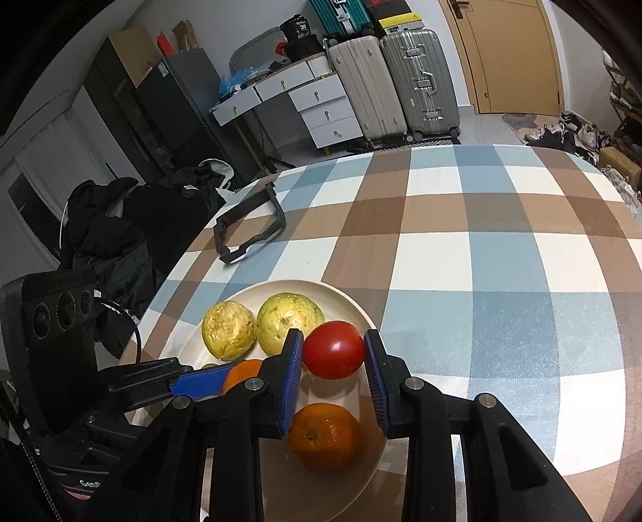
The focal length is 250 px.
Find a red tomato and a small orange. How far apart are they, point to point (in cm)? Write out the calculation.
Red tomato: at (333, 349), depth ≈ 11.0 cm
Small orange: at (325, 436), depth ≈ 10.3 cm
Difference across the image ≈ 4.5 cm
Depth difference = 11.0 - 10.3 = 0.7 cm
Total distance = √(difference across the image² + depth difference²) = √(4.5² + 0.7²) = 4.6 cm
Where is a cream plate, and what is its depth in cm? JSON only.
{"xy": [353, 305], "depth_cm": 15.8}
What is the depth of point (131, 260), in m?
0.499
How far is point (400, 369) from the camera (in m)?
0.090
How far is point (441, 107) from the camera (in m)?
1.102
